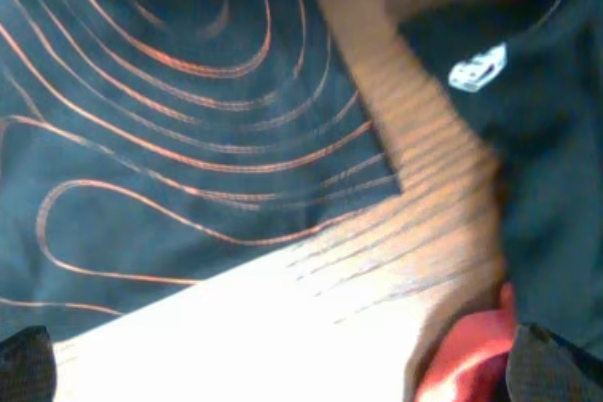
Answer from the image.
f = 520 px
the cloth at pixel (70,125) relative offset (hand frame) = Left: 7.8 centimetres; up: 0.9 centimetres; forward: 11.2 centimetres.
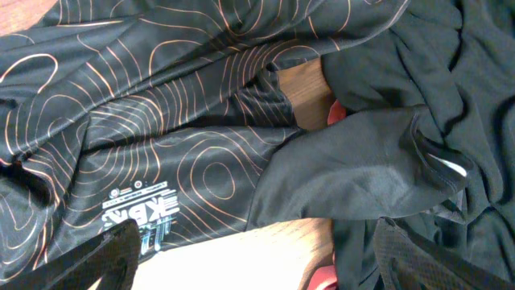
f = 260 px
the plain black garment at pixel (437,63) relative offset (hand frame) = Right: 18.0 centimetres; up: 3.7 centimetres; forward: 19.7 centimetres.
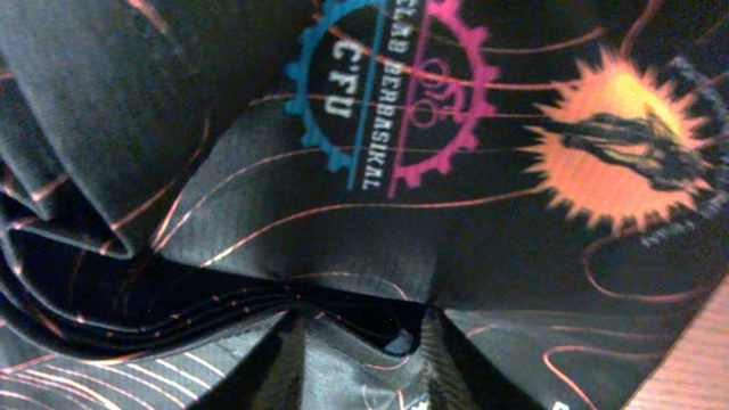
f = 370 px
the black garment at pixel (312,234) relative offset (hand frame) = Left: 1.3 centimetres; up: 2.3 centimetres; forward: 1.4 centimetres.
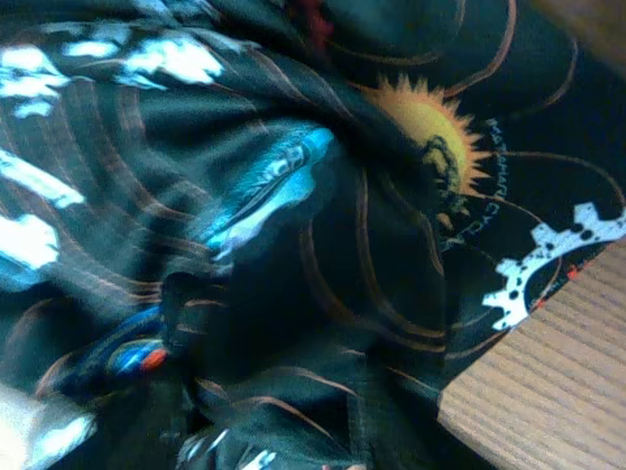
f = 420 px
the sun emblem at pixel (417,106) relative offset (hand frame) = Right: 3.6 centimetres; up: 5.7 centimetres; forward: 3.2 centimetres.
